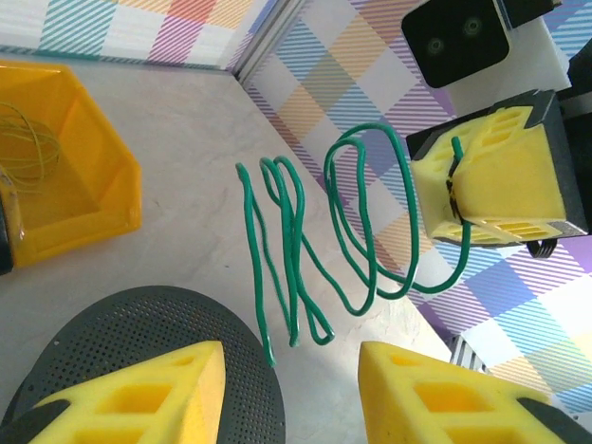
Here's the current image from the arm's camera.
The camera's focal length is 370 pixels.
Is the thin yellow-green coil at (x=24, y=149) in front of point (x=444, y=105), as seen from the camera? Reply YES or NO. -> YES
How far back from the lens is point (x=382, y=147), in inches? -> Estimated at 29.4 inches.
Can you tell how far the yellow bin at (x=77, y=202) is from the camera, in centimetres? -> About 38.3 centimetres from the camera.
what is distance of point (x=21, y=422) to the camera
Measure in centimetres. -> Roughly 5.7 centimetres from the viewpoint.
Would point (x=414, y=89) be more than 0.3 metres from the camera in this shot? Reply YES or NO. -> YES
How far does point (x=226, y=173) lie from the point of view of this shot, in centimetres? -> It's roughly 58.0 centimetres from the lens.
